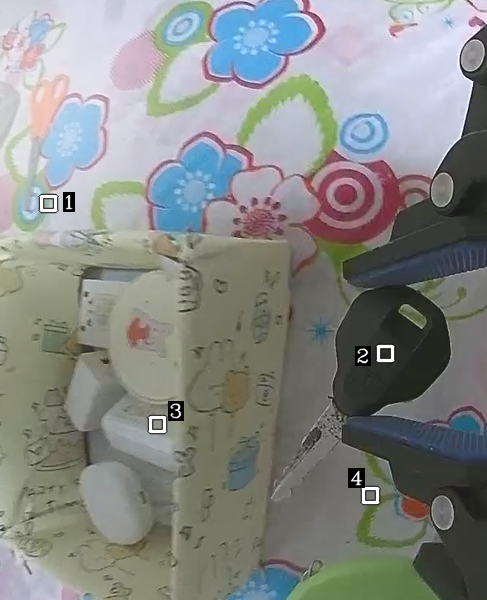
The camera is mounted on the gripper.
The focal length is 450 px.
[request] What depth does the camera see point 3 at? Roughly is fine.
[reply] About 9 inches
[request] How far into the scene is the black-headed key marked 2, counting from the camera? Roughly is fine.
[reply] About 4 inches
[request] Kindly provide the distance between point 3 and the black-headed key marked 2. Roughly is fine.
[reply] About 6 inches
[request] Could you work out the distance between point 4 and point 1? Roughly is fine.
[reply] About 13 inches
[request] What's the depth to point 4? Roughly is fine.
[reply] About 9 inches
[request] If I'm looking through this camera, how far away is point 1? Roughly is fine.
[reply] About 14 inches
